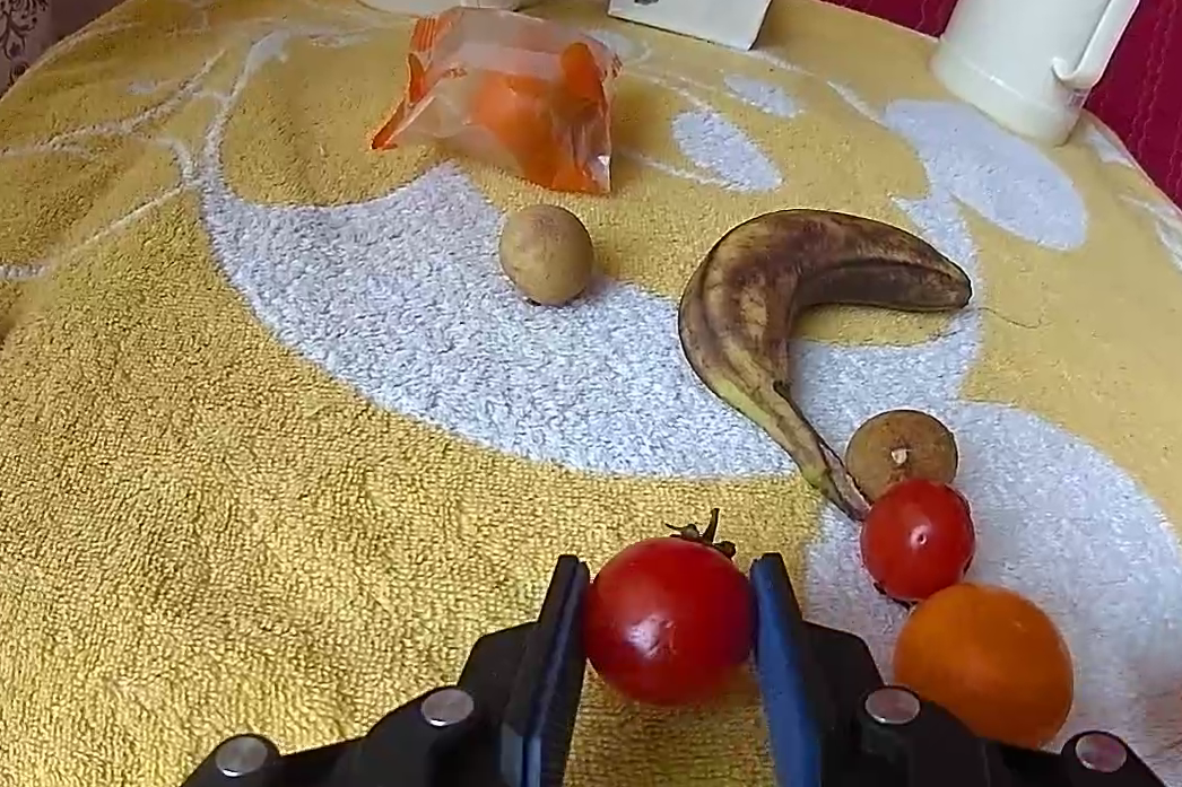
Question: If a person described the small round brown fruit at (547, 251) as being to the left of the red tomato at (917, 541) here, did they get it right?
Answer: yes

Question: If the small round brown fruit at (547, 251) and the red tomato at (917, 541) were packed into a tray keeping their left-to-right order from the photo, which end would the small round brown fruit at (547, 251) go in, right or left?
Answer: left

